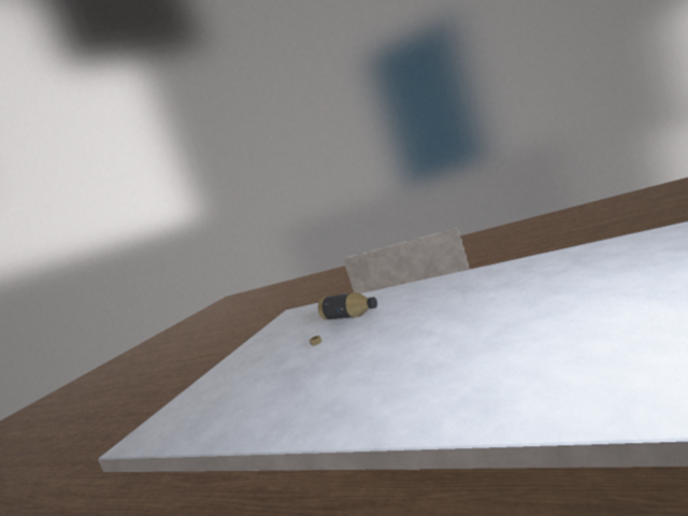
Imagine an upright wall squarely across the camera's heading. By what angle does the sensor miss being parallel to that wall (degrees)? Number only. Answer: 8
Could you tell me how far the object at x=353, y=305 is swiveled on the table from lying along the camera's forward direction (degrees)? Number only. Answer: 53
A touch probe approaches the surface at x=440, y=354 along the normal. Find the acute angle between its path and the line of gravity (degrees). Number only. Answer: 0
